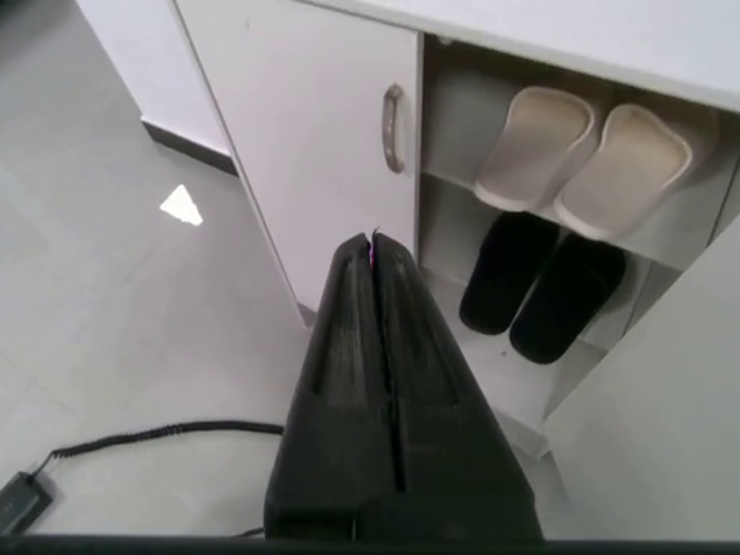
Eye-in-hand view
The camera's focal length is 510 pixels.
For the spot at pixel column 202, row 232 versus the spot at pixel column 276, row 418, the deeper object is the spot at pixel column 202, row 232.
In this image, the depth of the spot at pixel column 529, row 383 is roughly 85.1 centimetres.
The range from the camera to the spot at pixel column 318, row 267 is 90.9 centimetres.
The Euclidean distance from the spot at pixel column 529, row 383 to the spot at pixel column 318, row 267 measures 40.9 centimetres.
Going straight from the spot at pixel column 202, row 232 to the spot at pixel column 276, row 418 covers 53.7 centimetres.
